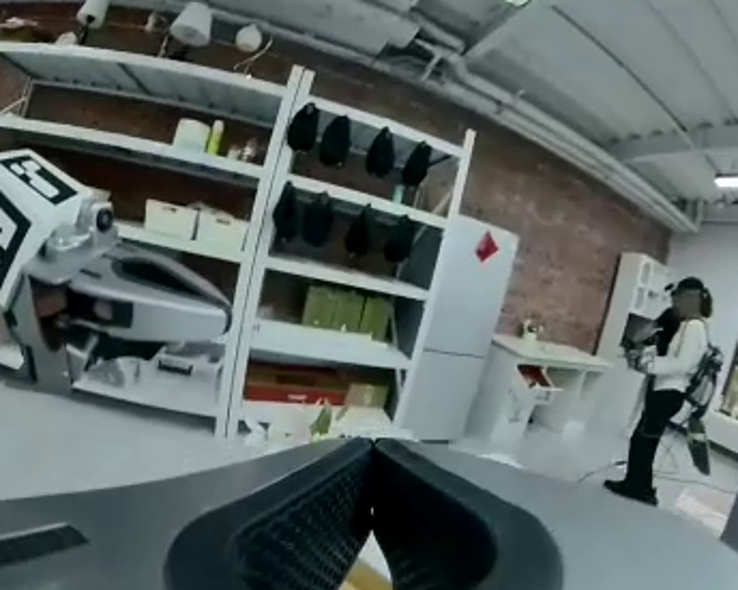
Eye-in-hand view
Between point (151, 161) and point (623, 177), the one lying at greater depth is point (623, 177).
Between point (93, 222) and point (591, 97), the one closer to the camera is point (93, 222).
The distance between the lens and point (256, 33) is 1.40 meters.
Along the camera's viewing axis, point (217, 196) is 2.01 meters out.
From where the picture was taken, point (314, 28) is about 1.80 meters away.
